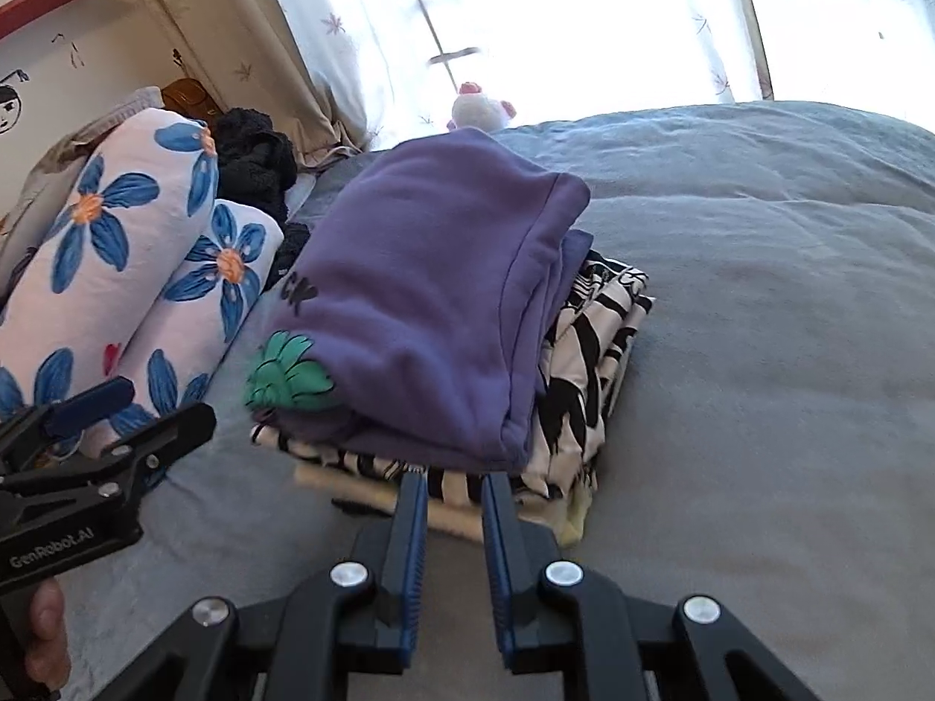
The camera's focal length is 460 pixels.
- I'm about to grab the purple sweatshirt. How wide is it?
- 15.6 centimetres.
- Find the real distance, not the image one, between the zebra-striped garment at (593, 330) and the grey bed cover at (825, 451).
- 22.3 centimetres.
